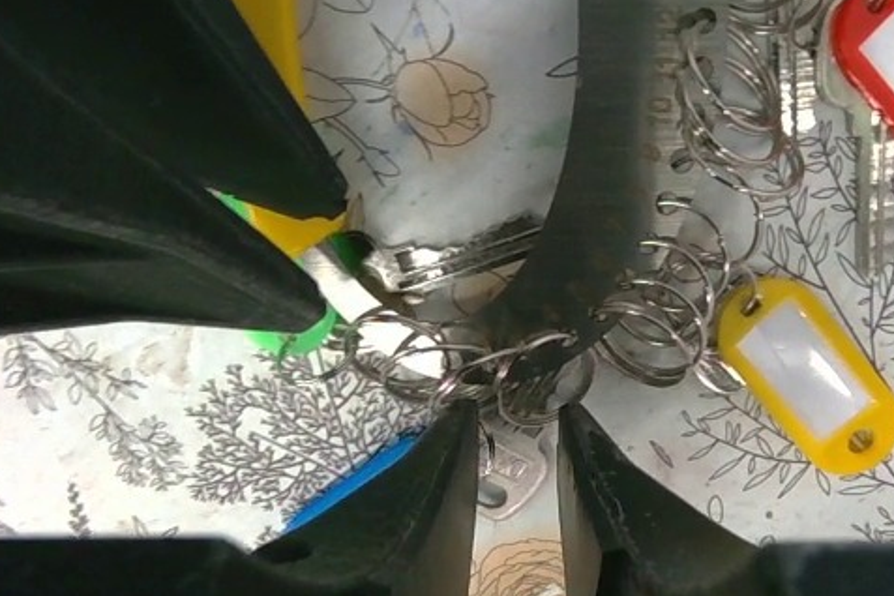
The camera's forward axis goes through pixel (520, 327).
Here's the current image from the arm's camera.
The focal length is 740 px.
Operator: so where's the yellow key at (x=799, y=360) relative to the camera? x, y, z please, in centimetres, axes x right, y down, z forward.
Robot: (5.7, 0.7, 14.8)
